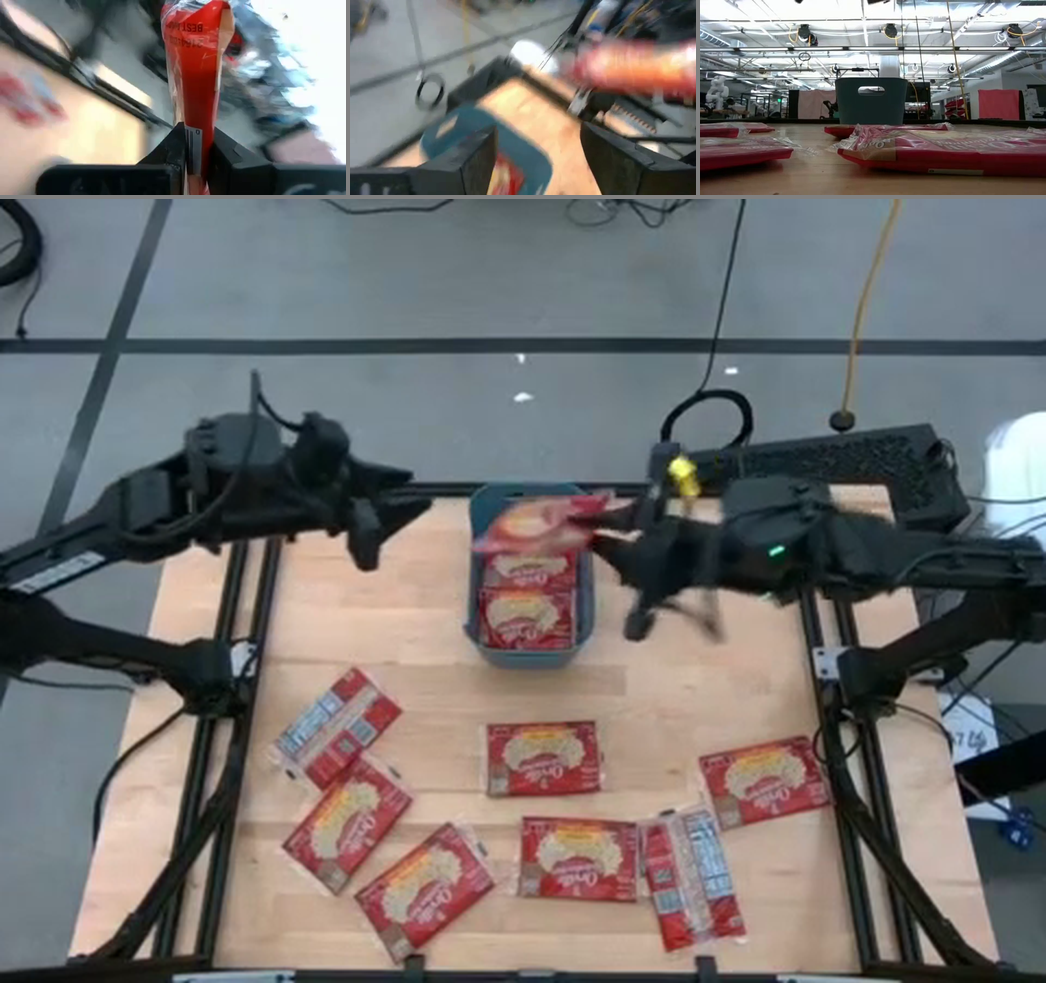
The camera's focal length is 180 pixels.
> What's farther from the viewpoint: the packet near [196, 59] or the spot at [141, 40]?
spot at [141, 40]
> What depth would a depth sensor at the camera report for the spot at [208, 60] in m?
0.07
> Let me know the depth of the spot at [158, 85]. [m]
2.97
> I'd like the distance from the camera to the spot at [13, 81]. [m]
0.46
> The spot at [334, 74] — depth in m?
3.39
